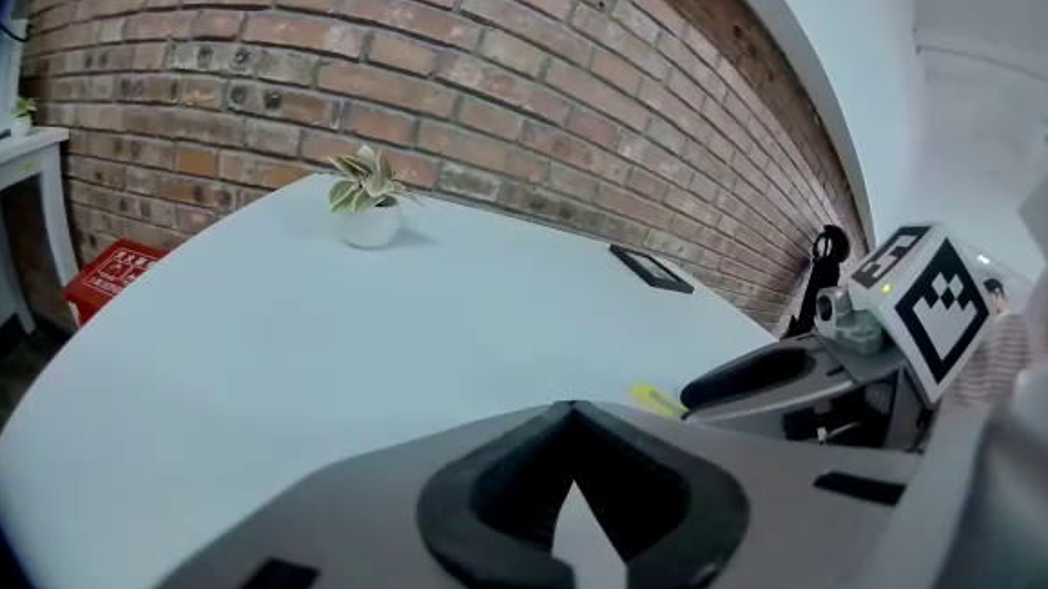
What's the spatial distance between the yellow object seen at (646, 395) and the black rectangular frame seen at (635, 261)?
32.8 centimetres
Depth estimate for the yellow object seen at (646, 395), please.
19.2 centimetres
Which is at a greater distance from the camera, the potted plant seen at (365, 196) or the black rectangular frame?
The black rectangular frame
